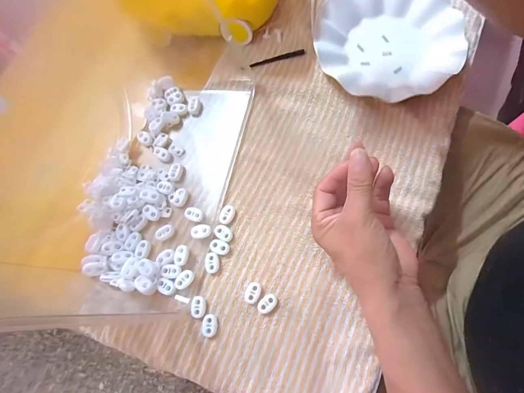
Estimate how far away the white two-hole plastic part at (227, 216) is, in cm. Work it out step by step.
Opposite edges: (231, 205), (222, 224)
True span ≈ 2.4 cm
Apparent span = √((231 - 222)² + (224 - 205)²) = 21 px
Focal length ≈ 300 px
Depth = focal length × true span / apparent span = 300 × 2.4 / 21 = 34.3 cm
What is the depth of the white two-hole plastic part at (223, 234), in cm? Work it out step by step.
Opposite edges: (214, 229), (232, 237)
True span ≈ 2.3 cm
Apparent span = √((232 - 214)² + (237 - 229)²) = 20 px
Depth = focal length × true span / apparent span = 300 × 2.3 / 20 = 34.5 cm
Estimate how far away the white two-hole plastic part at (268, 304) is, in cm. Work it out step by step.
Opposite edges: (267, 294), (267, 314)
True span ≈ 2.2 cm
Apparent span = 314 - 294 = 20 px
Depth = focal length × true span / apparent span = 300 × 2.2 / 20 = 33.0 cm
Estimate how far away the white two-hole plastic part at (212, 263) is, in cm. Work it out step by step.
Opposite edges: (212, 252), (212, 274)
True span ≈ 2.5 cm
Apparent span = 274 - 252 = 22 px
Depth = focal length × true span / apparent span = 300 × 2.5 / 22 = 34.1 cm
